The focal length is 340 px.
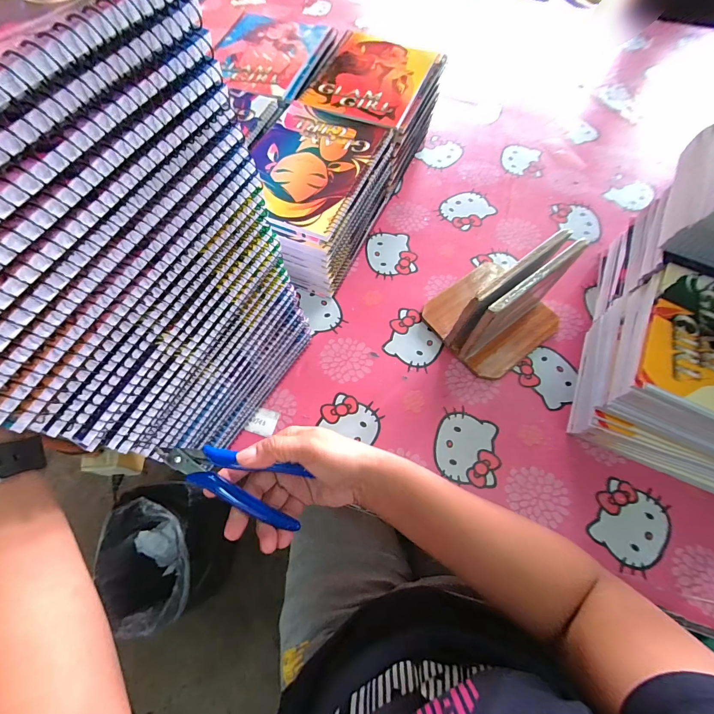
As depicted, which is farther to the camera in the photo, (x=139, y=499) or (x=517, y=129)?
(x=139, y=499)

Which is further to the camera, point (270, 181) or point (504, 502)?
point (270, 181)

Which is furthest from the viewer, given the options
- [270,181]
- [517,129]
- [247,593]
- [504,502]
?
[247,593]

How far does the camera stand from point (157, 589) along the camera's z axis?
0.903m

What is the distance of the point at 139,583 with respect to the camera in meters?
0.877

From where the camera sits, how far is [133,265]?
17.4 centimetres

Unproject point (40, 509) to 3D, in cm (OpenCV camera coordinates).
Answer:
(-21.5, 10.3, 23.1)

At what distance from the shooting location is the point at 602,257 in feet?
1.646

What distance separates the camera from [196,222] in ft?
0.665

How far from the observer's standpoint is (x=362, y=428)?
0.403 metres

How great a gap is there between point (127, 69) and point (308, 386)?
0.330m

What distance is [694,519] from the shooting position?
1.180 ft

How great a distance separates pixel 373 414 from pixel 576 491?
0.235 m

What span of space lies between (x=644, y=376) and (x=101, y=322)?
1.362 ft

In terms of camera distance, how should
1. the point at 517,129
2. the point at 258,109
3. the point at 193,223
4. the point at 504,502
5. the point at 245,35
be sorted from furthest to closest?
the point at 517,129, the point at 245,35, the point at 258,109, the point at 504,502, the point at 193,223

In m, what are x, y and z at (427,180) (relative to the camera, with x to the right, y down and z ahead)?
(0.118, -0.295, 0.571)

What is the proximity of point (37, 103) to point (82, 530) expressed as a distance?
1.449 meters

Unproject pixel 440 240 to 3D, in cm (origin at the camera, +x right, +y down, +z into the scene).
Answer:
(12.7, -17.8, 52.0)

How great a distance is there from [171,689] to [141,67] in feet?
4.338

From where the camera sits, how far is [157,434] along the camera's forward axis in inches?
10.26

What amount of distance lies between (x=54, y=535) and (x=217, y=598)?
99.9 cm

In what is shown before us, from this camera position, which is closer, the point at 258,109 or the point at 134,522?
the point at 258,109

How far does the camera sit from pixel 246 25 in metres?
0.554
